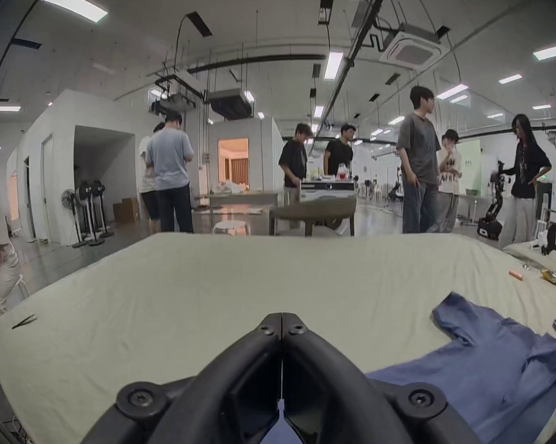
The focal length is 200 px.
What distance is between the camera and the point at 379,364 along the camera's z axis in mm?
267

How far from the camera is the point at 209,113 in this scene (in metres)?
6.576

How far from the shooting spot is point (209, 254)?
79.7cm

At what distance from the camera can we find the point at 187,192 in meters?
2.034

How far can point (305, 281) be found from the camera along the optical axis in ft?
1.914

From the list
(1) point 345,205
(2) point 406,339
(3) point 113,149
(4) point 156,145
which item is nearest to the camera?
(2) point 406,339

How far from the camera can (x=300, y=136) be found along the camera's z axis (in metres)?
2.519

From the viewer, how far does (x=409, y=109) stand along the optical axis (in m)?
5.914

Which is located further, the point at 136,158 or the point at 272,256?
the point at 136,158

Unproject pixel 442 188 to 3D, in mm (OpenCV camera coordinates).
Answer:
(2235, -472, 2144)

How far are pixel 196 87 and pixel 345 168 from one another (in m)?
4.483

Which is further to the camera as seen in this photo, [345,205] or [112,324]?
[345,205]

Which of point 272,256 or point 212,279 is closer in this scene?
point 212,279

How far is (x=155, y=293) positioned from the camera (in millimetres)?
491

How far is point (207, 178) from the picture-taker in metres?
6.907

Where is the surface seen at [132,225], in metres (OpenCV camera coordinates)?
(-3.552, 0.053, 4.133)

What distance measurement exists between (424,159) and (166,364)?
2.271m

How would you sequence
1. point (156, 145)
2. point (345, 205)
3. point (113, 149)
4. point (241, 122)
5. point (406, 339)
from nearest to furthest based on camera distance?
point (406, 339)
point (345, 205)
point (156, 145)
point (113, 149)
point (241, 122)

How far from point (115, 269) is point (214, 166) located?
7.011 meters

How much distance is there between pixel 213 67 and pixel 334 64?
111.69 inches

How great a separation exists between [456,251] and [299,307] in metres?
0.834

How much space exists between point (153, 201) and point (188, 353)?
7.587 feet

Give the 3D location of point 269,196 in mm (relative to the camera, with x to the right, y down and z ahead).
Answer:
(-85, -269, 2085)
